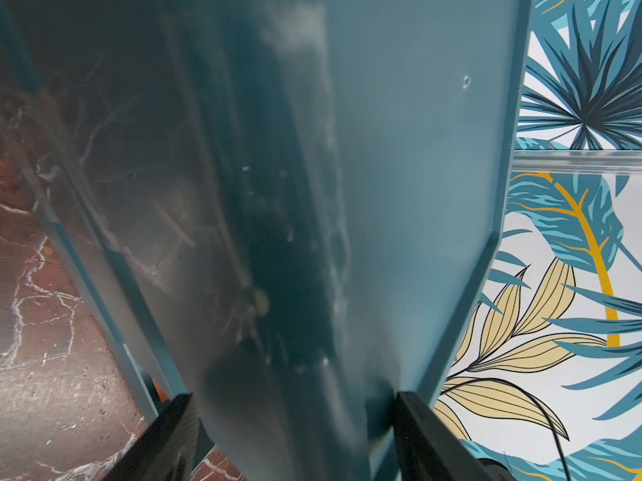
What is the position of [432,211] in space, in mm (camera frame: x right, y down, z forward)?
(36, -9, 102)

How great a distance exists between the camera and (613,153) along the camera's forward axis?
2.136 ft

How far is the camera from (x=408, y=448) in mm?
88

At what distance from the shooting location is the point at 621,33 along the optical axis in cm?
43.7

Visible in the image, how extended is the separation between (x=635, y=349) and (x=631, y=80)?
41.7 centimetres

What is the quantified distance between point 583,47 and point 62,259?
0.680m

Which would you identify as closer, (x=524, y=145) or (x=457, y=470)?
(x=457, y=470)

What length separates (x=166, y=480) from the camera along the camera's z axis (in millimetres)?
74

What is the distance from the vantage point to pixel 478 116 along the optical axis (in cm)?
11.8

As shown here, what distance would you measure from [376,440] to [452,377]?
684mm

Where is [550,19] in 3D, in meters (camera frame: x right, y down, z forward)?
(0.315, -0.288, 0.442)

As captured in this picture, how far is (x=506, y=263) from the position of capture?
2.293 feet

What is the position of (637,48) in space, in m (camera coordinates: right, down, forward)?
(0.432, -0.249, 0.451)

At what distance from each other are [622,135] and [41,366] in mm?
895

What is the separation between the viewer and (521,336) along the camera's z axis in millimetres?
651

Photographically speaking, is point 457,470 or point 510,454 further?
point 510,454

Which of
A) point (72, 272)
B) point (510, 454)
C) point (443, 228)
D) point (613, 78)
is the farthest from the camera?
point (510, 454)

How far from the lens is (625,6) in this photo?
405 mm

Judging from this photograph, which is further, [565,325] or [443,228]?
[565,325]

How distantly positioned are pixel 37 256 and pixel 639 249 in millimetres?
884

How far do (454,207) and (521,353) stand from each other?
0.665 meters

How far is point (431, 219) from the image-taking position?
10.2 cm

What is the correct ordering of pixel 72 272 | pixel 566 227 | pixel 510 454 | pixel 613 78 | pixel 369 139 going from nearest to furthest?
pixel 369 139 < pixel 72 272 < pixel 613 78 < pixel 510 454 < pixel 566 227
